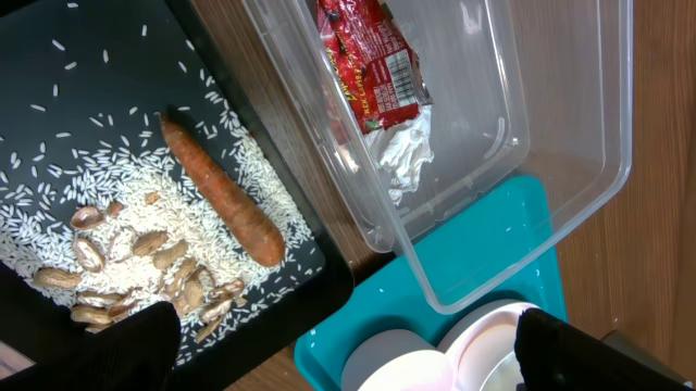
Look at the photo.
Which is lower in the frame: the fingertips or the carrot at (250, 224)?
the fingertips
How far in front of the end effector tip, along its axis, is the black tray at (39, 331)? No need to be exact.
9cm
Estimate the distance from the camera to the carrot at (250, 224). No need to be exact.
24cm
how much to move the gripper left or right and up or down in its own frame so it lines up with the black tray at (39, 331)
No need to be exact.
left: 20cm, down: 11cm
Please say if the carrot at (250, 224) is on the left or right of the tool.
left
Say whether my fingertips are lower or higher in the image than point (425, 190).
lower
